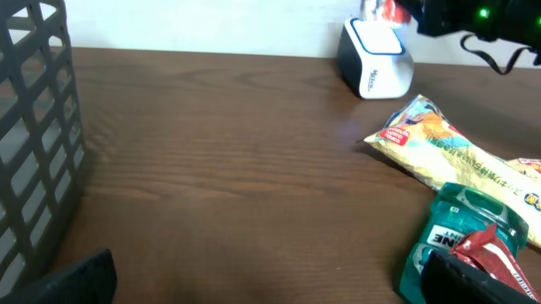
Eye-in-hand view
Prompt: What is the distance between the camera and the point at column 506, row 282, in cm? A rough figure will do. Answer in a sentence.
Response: The distance from the camera to the point at column 506, row 282 is 20cm.

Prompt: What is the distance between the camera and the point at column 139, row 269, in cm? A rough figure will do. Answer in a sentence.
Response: The distance from the camera to the point at column 139, row 269 is 24cm.

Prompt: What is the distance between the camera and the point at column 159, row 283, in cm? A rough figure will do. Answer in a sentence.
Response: The distance from the camera to the point at column 159, row 283 is 23cm.

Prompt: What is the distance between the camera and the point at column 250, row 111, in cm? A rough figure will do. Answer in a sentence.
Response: The distance from the camera to the point at column 250, row 111 is 43cm.

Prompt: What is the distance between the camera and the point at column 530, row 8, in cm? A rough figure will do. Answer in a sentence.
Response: The distance from the camera to the point at column 530, row 8 is 31cm.

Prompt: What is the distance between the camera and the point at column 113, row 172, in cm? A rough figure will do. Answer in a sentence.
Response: The distance from the camera to the point at column 113, row 172 is 32cm.

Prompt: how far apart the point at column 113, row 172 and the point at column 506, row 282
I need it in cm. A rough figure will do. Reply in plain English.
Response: Straight-line distance, the point at column 113, row 172 to the point at column 506, row 282: 33cm.

